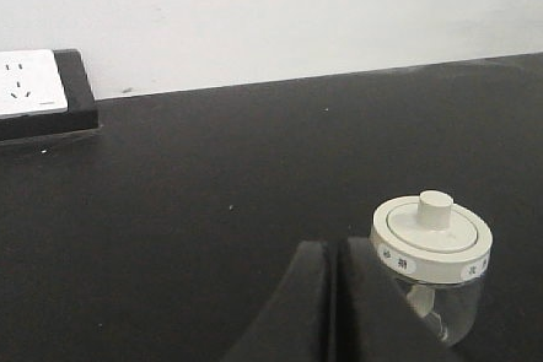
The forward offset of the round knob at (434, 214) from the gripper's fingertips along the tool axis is 0.24m.
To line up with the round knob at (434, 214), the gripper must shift right.
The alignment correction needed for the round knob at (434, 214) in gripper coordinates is 0.07m right and 0.12m down.
